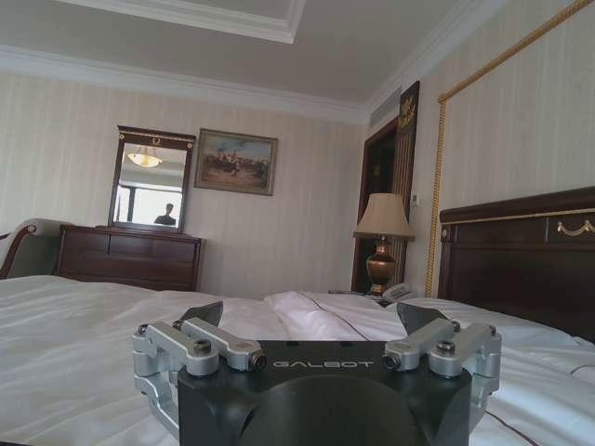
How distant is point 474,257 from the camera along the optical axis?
1885 millimetres

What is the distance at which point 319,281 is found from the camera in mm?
3854

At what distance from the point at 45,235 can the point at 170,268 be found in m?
1.00

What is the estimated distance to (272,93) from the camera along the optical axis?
382.3 cm

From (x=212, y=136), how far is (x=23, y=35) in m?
1.79

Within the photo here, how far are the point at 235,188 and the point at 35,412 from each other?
130.44 inches

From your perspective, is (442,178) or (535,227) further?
(442,178)

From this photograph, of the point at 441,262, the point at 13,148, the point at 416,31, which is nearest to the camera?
the point at 441,262

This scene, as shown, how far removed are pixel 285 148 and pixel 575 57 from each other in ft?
8.84

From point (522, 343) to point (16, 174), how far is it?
4.16 metres

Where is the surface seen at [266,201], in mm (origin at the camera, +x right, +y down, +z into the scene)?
(-275, -259, 3802)

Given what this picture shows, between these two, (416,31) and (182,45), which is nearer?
(416,31)

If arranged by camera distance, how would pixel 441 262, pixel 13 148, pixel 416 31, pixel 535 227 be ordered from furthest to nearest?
pixel 13 148 > pixel 416 31 > pixel 441 262 > pixel 535 227

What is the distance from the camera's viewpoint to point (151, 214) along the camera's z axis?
358.6cm

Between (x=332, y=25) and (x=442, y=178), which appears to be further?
(x=332, y=25)

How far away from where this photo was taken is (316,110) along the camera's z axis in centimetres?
391.8

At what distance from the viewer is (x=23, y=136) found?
3457mm

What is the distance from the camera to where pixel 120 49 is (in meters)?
3.25

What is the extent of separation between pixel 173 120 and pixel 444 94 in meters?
2.57

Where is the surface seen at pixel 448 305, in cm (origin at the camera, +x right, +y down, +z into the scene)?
(73.0, 37.2, 169.7)

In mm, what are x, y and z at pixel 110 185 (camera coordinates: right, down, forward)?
(-1795, -400, 3563)

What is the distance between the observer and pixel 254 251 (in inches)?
148.19

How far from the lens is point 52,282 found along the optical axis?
1513 millimetres
